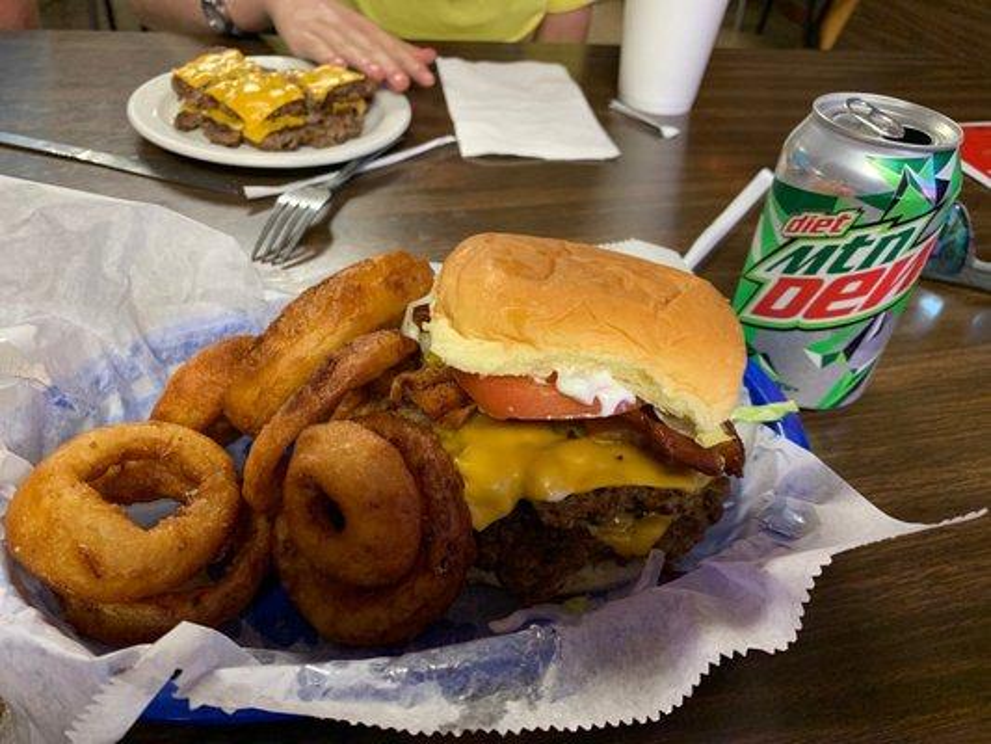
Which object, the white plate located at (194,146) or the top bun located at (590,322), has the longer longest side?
the white plate
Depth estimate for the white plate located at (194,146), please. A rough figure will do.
69cm
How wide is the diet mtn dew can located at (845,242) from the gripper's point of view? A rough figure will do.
6cm
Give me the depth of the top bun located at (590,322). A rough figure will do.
46cm
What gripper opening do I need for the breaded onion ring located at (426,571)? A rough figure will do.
7cm
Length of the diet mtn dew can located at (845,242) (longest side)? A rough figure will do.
12cm
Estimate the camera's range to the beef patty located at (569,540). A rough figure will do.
48cm
